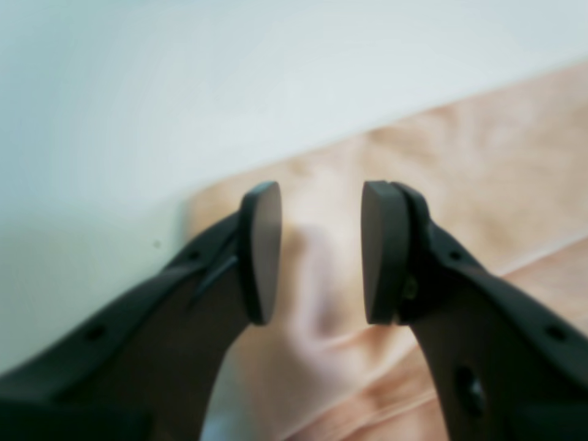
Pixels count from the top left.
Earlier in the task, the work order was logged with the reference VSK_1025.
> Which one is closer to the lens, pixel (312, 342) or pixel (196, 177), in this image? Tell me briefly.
That's pixel (312, 342).
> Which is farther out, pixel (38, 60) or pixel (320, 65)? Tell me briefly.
Pixel (38, 60).
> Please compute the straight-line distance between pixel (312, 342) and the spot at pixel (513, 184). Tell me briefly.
Somewhere around 11.8 centimeters.
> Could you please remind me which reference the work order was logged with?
VSK_1025
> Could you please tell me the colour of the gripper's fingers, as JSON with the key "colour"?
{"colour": "black"}
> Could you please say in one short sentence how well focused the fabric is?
The fabric is blurry and out of focus.
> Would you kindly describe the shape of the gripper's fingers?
Tapered, narrowing towards the tips
